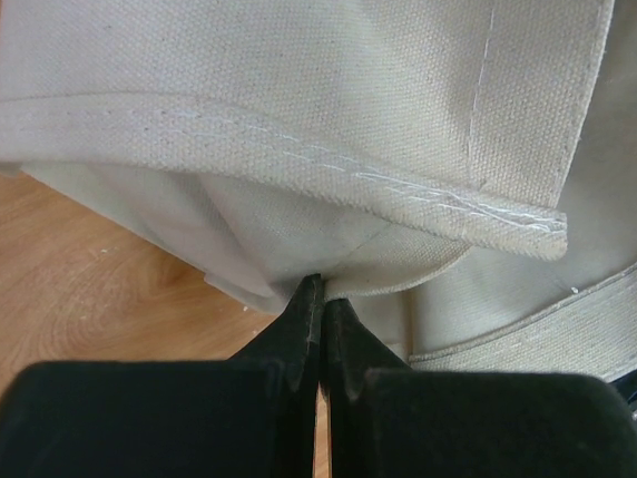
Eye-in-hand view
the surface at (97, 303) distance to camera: 21cm.
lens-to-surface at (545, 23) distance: 10cm.
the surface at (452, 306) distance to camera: 17cm.
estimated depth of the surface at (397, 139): 10cm.
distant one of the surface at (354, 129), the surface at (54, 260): The surface at (54, 260).
